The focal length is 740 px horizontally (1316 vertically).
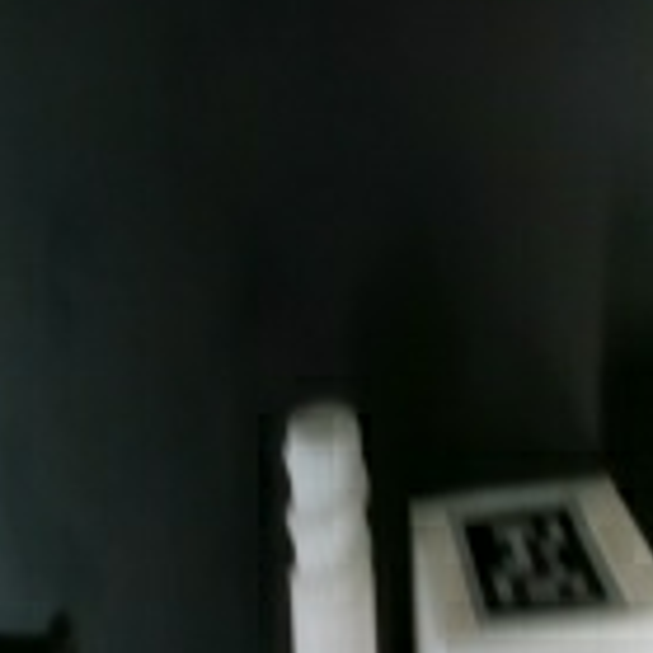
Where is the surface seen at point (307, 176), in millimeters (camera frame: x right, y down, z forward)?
(-3, -15, 134)

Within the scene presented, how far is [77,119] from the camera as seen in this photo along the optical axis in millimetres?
132

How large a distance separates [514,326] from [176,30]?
0.227 ft

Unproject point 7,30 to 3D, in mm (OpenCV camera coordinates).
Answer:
(-55, -29, 129)

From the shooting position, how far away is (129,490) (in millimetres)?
142

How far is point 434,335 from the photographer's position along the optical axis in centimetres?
13.9

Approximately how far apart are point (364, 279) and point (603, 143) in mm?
46

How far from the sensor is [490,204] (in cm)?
13.6

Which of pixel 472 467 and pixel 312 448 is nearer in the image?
pixel 312 448

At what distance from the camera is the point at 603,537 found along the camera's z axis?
0.434 feet

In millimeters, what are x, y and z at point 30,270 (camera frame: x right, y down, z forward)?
(-53, -6, 135)

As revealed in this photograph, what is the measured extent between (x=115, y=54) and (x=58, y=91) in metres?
0.01

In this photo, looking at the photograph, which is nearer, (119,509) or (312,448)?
(312,448)

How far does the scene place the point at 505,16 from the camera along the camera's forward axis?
13.1 centimetres

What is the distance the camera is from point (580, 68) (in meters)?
0.13

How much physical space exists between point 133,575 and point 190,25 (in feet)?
0.20

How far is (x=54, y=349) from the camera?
0.14m

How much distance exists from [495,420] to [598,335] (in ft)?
0.07

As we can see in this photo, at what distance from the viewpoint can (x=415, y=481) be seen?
0.14 m
